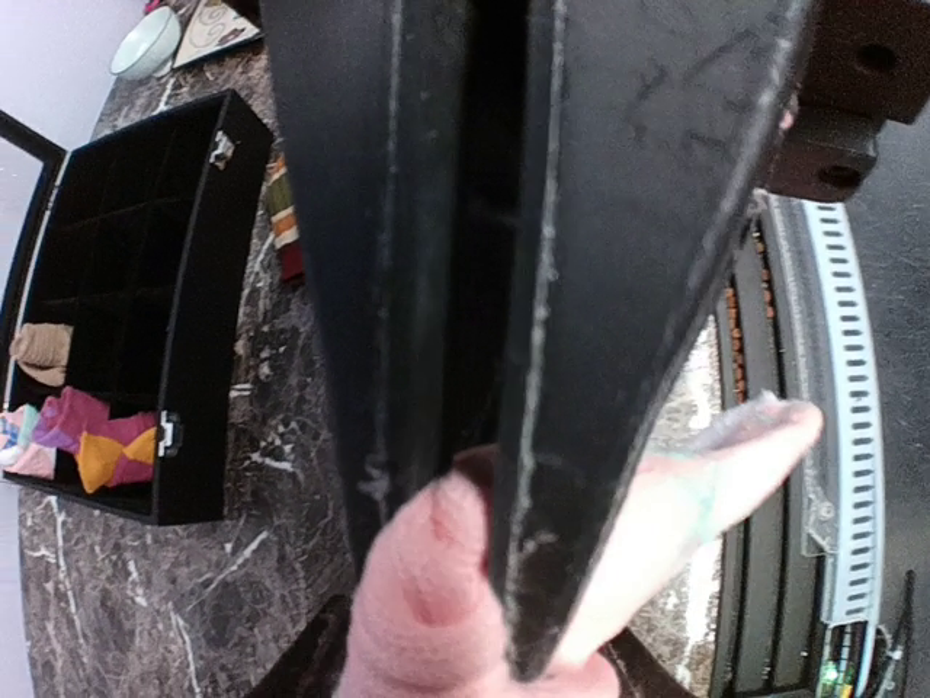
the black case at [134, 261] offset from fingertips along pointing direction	0.30 m
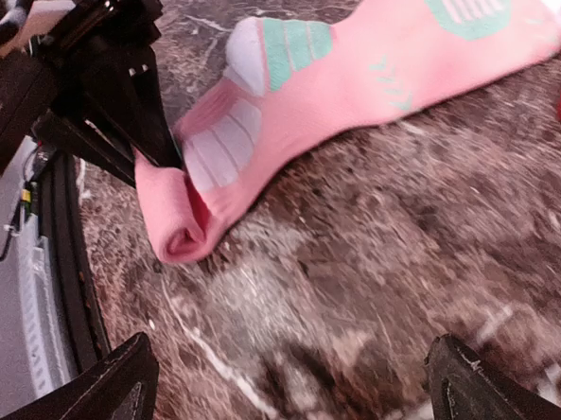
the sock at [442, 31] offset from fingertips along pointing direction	0.09 m
